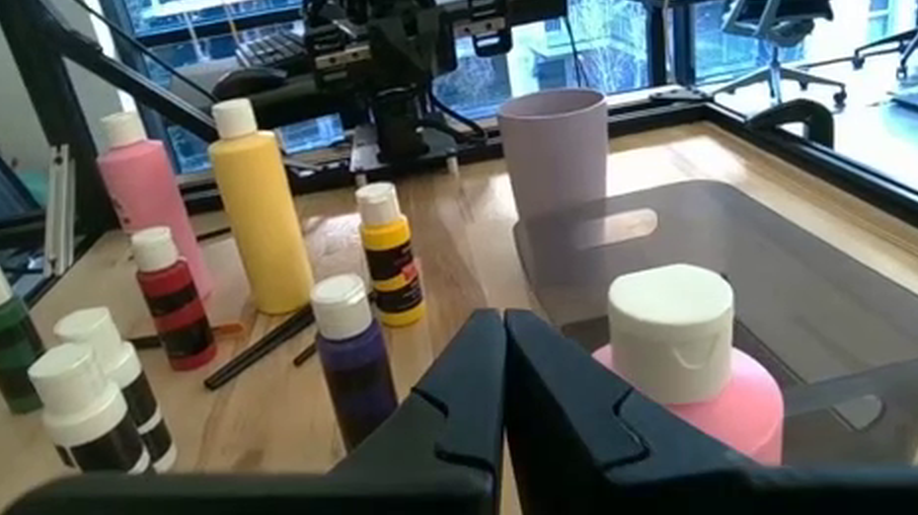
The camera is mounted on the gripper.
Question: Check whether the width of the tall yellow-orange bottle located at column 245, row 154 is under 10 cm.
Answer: Yes.

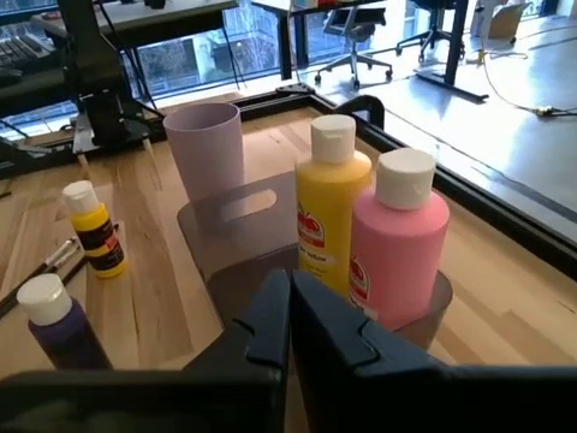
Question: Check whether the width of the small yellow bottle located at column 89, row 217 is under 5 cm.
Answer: Yes.

